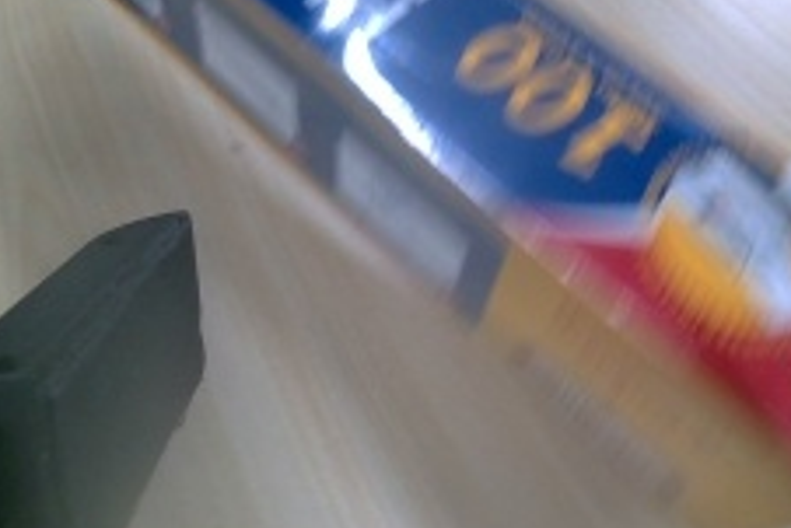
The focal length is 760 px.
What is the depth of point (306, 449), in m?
0.225
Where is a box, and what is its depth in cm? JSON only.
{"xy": [600, 225], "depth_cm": 13.3}
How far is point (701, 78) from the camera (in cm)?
30.4
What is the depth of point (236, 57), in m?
0.173
